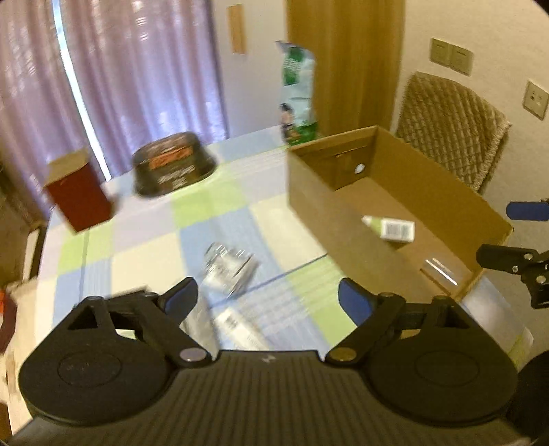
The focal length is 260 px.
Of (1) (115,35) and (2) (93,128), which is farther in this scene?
(2) (93,128)

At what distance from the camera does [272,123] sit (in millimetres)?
923

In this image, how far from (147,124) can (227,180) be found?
1.090 m

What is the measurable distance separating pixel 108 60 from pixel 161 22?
0.346 m

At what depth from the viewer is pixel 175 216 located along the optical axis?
0.489m

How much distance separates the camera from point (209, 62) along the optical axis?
3.929 feet

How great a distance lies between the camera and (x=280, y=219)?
0.469 metres

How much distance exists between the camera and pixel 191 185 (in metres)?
0.559

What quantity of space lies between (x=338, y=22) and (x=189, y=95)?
990 millimetres

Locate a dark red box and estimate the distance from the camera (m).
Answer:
[79, 195], 0.417 m

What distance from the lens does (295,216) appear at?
473 millimetres

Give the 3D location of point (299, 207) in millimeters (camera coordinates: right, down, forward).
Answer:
(52, -21, 446)

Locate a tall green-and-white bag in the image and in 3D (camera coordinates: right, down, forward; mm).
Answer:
[296, 92], at (62, -288, 531)

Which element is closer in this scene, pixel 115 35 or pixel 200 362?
pixel 200 362

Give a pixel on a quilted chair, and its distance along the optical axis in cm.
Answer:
(448, 126), 64.9 cm

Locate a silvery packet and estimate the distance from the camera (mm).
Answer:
(230, 270), 374 mm

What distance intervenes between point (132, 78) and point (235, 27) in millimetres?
685

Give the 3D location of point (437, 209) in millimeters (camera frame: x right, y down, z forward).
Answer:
(302, -18, 388)

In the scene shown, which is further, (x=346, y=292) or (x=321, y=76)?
(x=321, y=76)

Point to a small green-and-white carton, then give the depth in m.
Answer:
(391, 229), 0.289 m

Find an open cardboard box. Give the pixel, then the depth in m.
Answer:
(318, 209), 0.374 m

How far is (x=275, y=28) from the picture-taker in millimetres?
607

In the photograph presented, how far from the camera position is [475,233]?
31.8cm
